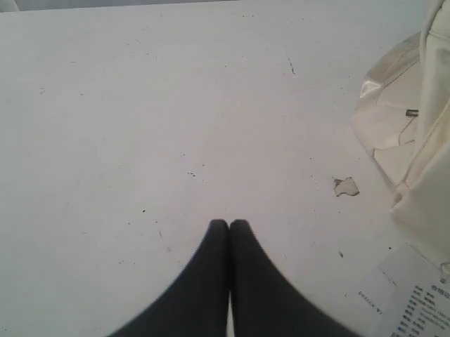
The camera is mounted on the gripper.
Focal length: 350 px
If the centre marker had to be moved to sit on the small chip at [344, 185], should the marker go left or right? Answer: Right.
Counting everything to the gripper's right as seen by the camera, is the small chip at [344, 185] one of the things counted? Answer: Yes.
